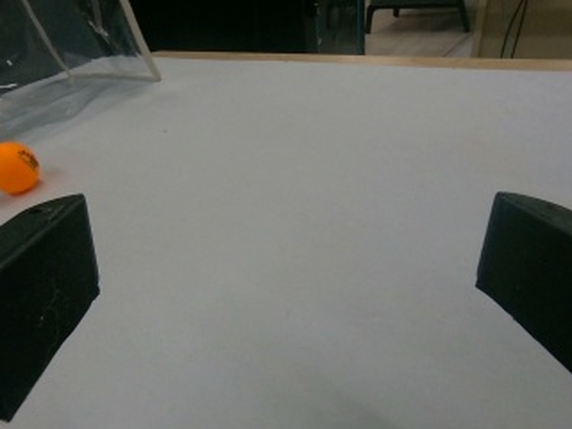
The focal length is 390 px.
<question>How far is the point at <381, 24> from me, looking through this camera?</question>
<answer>3102 mm</answer>
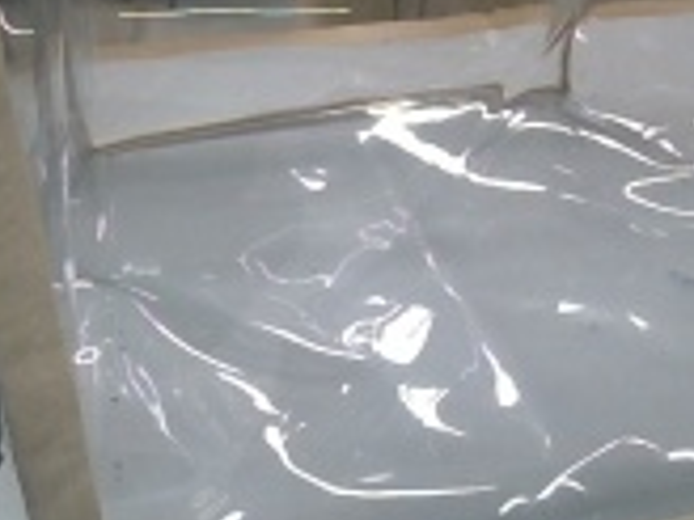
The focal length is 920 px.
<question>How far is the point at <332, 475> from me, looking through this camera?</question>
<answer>200 mm</answer>
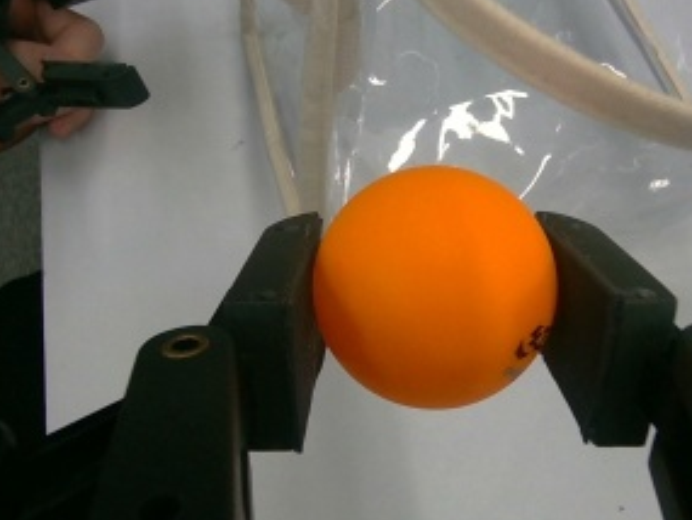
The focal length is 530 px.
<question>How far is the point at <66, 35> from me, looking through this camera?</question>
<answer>313 mm</answer>
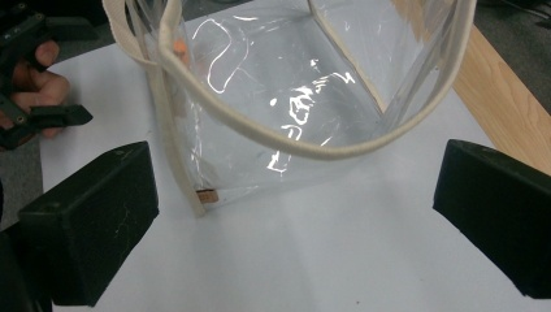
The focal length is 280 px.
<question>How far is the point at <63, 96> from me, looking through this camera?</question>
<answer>308 mm</answer>
